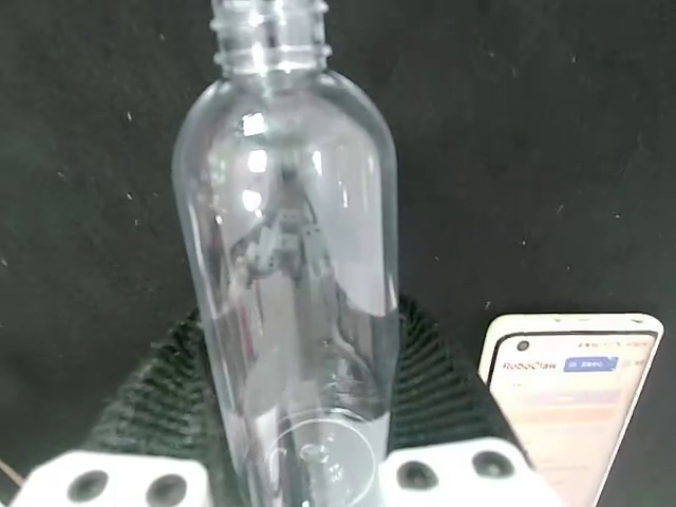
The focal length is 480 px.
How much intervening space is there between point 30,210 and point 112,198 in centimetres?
2.7

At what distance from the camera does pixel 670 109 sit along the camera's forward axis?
0.537 ft

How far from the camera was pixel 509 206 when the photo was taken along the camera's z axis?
0.563 feet

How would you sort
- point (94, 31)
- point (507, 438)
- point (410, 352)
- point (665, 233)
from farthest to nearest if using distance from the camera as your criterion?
point (665, 233) → point (94, 31) → point (410, 352) → point (507, 438)

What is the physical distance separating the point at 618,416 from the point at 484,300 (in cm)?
8.7

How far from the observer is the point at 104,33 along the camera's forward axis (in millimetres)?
140

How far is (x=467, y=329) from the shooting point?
0.189m

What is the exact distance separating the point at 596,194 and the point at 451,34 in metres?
0.078

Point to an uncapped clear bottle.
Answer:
(290, 233)

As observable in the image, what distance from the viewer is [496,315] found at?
0.189 m

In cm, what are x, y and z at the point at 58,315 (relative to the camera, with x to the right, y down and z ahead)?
(-9.8, 2.4, 17.2)

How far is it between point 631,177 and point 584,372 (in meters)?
0.080

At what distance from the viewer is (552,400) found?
201 millimetres

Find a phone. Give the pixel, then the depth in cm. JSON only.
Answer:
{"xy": [560, 402], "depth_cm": 20.2}

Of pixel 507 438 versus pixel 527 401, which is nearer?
pixel 507 438

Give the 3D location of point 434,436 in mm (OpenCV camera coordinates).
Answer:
(18, 34, 86)

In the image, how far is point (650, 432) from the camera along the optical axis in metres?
0.219

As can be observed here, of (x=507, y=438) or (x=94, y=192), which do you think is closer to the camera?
(x=507, y=438)

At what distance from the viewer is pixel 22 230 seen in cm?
16.0
